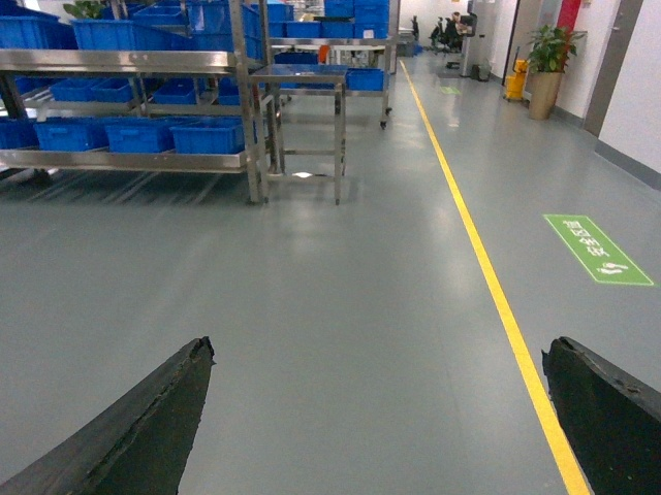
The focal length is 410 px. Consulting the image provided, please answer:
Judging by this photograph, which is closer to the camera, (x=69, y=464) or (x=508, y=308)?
(x=69, y=464)

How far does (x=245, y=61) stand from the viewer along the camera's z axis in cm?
226.3

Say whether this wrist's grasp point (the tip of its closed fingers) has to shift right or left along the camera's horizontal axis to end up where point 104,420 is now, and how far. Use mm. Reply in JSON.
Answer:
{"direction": "left", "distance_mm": 49}

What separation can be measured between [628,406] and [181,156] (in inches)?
102.81

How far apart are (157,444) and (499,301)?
1872 millimetres

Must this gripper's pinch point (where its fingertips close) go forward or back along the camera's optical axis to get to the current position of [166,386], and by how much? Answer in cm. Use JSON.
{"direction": "back", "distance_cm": 2.2}

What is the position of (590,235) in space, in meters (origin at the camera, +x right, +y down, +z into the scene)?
(1.438, -0.114, 2.359)

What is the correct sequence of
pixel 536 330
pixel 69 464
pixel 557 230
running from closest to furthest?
pixel 69 464 < pixel 536 330 < pixel 557 230

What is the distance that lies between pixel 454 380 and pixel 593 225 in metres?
1.67

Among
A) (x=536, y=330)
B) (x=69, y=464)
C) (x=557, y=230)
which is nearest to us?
(x=69, y=464)

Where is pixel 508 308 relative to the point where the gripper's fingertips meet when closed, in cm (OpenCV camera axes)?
(71.1, 20.4, 164.9)

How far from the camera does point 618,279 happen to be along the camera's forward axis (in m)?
1.95

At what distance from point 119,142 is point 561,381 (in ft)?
9.28

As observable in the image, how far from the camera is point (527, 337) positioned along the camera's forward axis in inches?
62.80

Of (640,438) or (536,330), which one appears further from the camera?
(536,330)

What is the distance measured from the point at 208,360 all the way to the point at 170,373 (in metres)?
0.02

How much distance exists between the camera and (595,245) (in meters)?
2.25

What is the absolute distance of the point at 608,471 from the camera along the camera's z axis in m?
0.08

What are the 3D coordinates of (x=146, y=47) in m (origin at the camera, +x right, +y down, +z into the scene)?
(-1.075, -1.164, 2.306)

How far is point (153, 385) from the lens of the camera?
0.08m

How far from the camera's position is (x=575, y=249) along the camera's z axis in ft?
7.28

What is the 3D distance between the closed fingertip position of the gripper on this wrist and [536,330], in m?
1.74

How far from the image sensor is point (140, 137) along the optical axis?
96.48 inches

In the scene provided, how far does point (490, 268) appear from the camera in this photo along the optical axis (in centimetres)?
203.4

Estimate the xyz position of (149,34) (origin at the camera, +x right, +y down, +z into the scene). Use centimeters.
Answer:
(-106.7, -125.1, 232.7)
